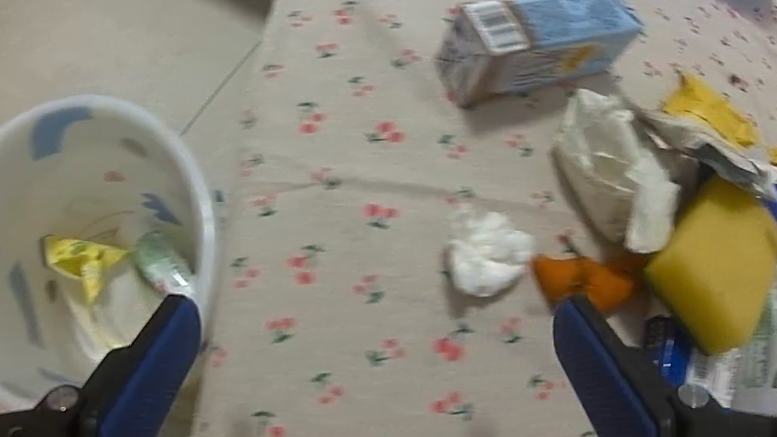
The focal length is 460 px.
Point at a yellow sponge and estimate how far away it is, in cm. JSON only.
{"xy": [714, 263], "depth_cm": 16.2}
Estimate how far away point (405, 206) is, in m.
0.217
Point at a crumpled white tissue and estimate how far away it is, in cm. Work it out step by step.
Location: (489, 256)
Opposite edges: (480, 298), (498, 212)
Size in pixels = sqrt((498 - 480)^2 + (298 - 212)^2) = 88 px
Real size: about 3.9 cm
Depth = focal length * real size / size in pixels = 460 * 3.9 / 88 = 20.4 cm
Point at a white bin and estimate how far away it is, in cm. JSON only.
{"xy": [76, 245], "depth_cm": 28.6}
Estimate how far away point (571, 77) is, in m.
0.260
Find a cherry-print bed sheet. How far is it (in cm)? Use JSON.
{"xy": [365, 125], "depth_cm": 23.8}
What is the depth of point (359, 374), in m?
0.184
